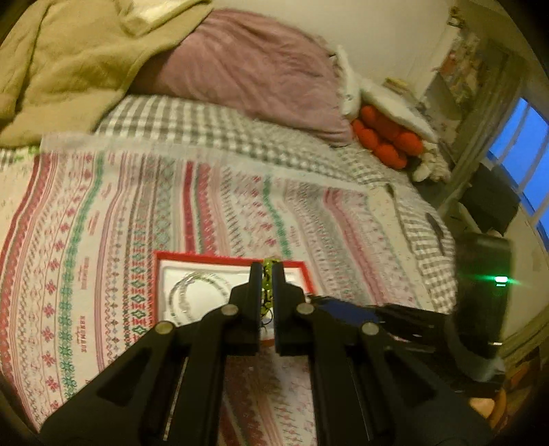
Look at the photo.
Checking: how far is pixel 247,249 from my camera right now in m? A rough figure will do. Reply in plain English.
Roughly 0.30 m from the viewpoint.

Can you see whether pixel 156,103 or pixel 374,335 is farther from the camera? Reply in plain English.
Pixel 156,103.

What is the depth separation between pixel 159,302 and pixel 244,53, the farther of the two in m? A rough figure will do. Reply in plain English.
That's about 0.34 m.

does the camera sit more than 0.4 m from pixel 140,198
(Y/N)
N

Guess how far pixel 366,289 is from the lens. Report lengths in m. A rough figure will do. Reply in plain English.
0.34 m or so.

How far is it from pixel 374,335 over to pixel 366,289 in m? A rough figure will do. Reply in plain English.
They're about 0.33 m apart.

